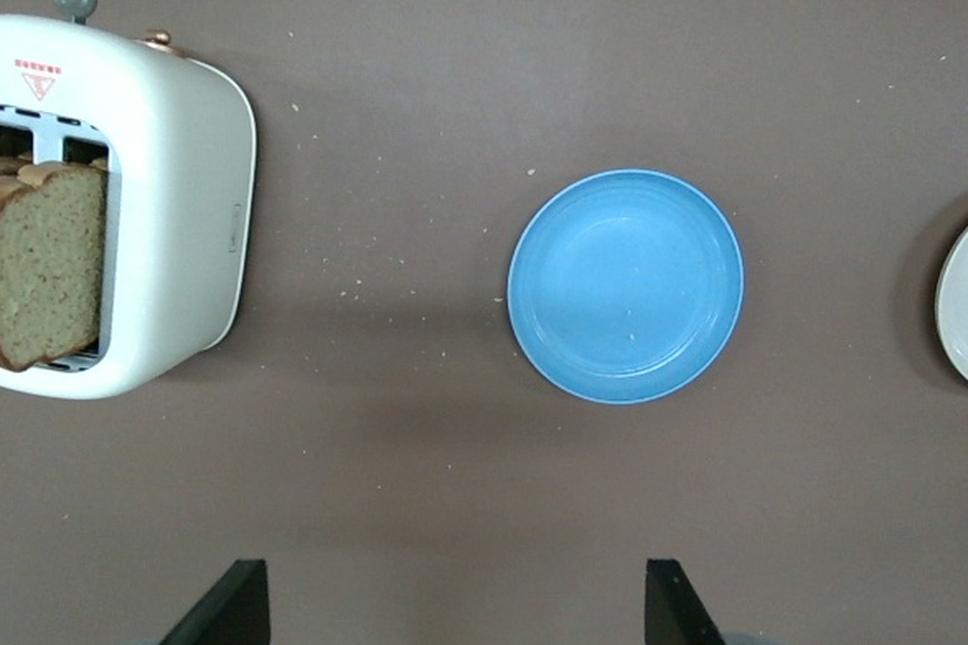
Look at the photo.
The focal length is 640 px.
The distance from the camera to the toaster at (63, 91) is 35.3 cm.
The side-to-side move that centers the gripper on the toaster at (63, 91) is 23.4 cm to the left.
To reach the bread at (35, 223), the hand has to go left.
In the wrist view, the vertical jog that puts the tool tip in line with the bread at (35, 223) is 10.3 cm up.
The Euclidean distance from the gripper fingertips to the blue plate at (624, 294) is 41.3 cm.
The forward offset of the bread at (35, 223) from the gripper's fingertips along the tool axis is 17.4 cm.
In the gripper frame, the toaster at (63, 91)'s up/down displacement from the approach line is 17.8 cm up.
